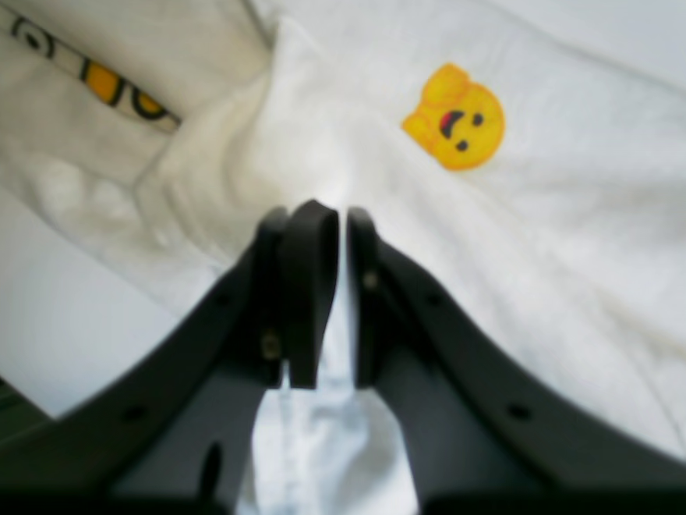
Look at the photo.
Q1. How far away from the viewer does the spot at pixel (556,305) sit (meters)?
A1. 0.151 metres

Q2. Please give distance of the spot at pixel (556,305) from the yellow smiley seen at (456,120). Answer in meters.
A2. 0.075 metres

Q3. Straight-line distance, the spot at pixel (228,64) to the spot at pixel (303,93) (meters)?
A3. 0.034 metres

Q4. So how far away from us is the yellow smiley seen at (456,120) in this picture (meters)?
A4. 0.158 metres

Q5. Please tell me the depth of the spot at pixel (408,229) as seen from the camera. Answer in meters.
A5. 0.156 metres

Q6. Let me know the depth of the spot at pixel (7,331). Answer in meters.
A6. 0.184 metres

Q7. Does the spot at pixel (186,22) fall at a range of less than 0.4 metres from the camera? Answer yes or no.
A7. yes

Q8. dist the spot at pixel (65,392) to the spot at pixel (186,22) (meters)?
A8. 0.163 metres

